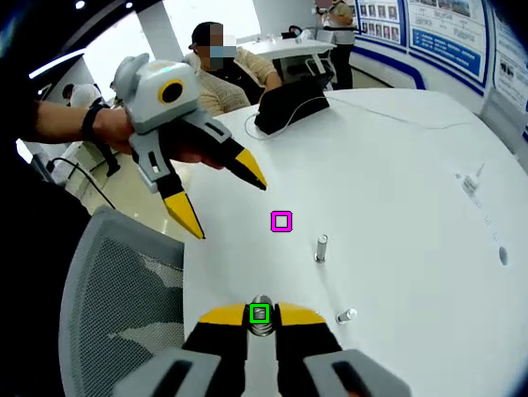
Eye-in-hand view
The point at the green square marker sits 4.0 inches from the camera.
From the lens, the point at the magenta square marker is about 12.2 inches away.
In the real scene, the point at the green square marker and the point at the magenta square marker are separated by 8.3 inches, point to point.
